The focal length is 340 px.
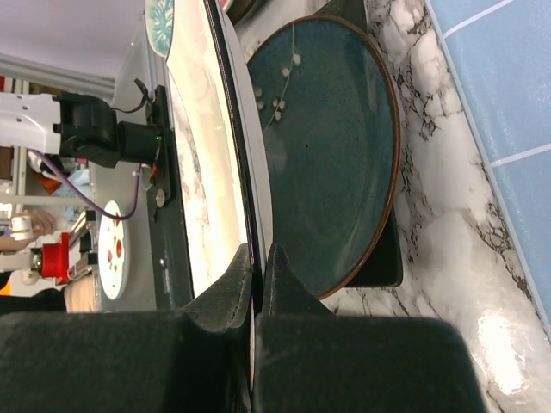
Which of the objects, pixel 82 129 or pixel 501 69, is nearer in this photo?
pixel 501 69

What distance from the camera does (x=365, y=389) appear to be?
29 mm

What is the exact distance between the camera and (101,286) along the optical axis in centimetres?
82.0

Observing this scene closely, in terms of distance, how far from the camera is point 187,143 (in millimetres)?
482

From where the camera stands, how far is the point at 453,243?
0.199 m

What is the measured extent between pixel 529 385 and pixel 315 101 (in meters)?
0.213

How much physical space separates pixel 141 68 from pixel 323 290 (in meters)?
0.603

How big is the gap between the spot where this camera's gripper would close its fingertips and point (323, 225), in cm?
9.8

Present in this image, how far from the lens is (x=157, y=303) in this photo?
54.5cm

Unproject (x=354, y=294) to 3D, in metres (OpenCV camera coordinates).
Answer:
(0.057, 0.065, 0.253)

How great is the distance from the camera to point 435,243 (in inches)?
8.15

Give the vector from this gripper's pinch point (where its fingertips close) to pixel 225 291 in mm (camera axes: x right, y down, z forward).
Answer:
(-8, 3, -56)

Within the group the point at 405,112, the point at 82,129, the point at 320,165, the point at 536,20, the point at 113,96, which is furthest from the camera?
the point at 113,96

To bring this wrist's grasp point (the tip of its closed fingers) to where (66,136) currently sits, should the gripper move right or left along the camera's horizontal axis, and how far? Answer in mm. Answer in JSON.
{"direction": "left", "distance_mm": 264}

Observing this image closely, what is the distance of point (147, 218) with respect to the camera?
59.2 cm

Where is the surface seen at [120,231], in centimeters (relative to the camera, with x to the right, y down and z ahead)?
(-32.1, 4.6, 68.4)

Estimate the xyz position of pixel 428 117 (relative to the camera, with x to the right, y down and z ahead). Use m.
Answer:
(0.095, -0.057, 0.212)

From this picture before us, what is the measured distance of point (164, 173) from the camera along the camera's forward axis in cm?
51.9

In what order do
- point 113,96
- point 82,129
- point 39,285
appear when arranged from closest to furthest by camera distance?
point 82,129, point 113,96, point 39,285

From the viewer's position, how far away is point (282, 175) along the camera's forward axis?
282mm

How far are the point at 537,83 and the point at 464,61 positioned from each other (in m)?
0.040

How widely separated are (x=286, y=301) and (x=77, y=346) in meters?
0.058

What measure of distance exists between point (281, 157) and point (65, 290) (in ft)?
3.872

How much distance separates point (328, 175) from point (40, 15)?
0.682 m

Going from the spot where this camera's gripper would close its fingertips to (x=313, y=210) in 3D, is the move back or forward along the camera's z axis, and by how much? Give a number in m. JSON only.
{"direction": "forward", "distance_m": 0.101}

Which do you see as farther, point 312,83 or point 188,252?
point 188,252
